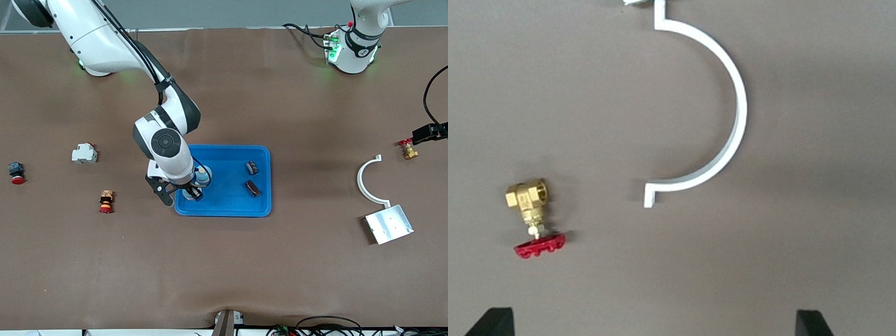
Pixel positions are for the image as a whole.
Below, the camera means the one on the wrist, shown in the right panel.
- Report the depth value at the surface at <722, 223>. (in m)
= 0.50
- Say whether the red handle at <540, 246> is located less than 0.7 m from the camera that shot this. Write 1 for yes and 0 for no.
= 1
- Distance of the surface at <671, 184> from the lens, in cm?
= 47
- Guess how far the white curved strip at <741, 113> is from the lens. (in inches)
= 17
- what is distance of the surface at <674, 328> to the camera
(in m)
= 0.55
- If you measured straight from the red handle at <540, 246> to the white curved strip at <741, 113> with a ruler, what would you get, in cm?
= 24
